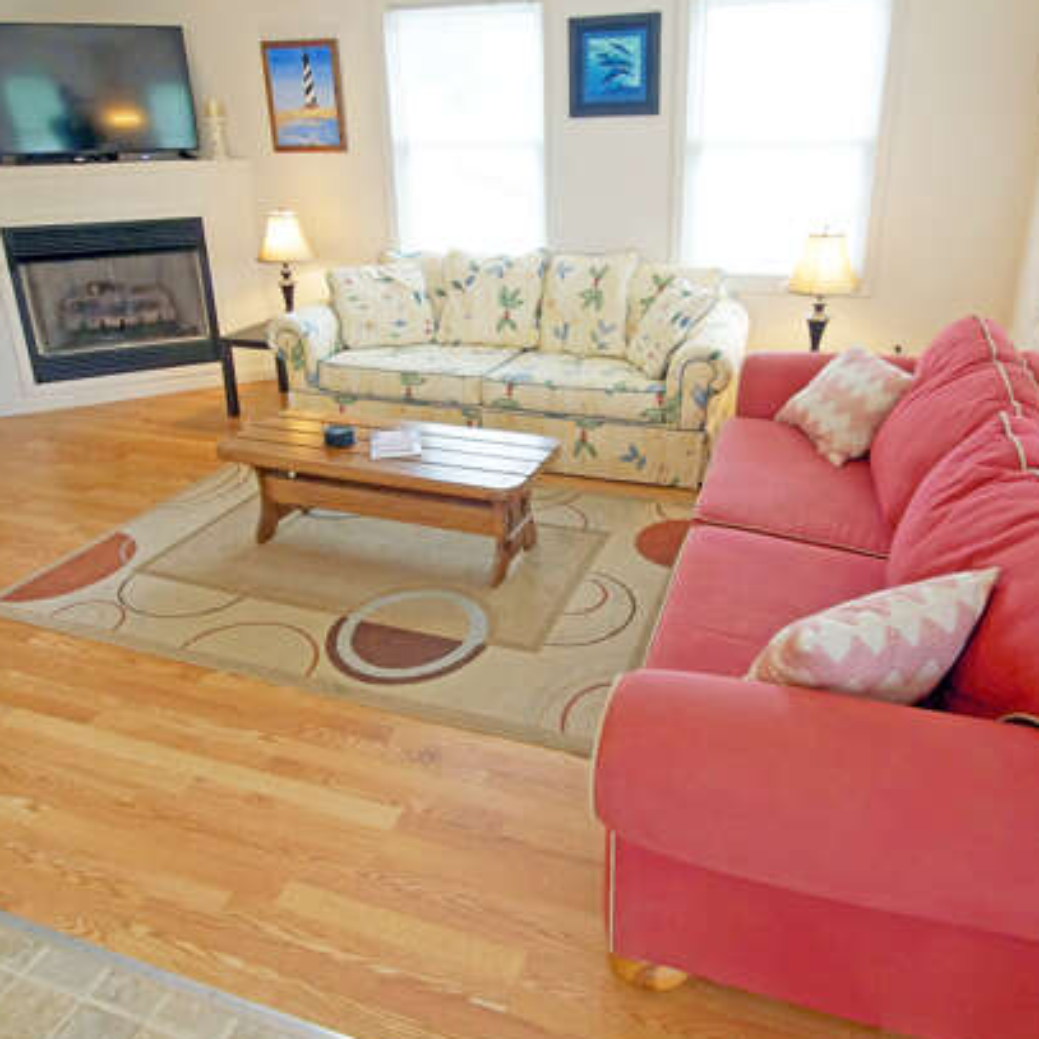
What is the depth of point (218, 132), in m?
4.620
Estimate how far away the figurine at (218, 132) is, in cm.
467.8
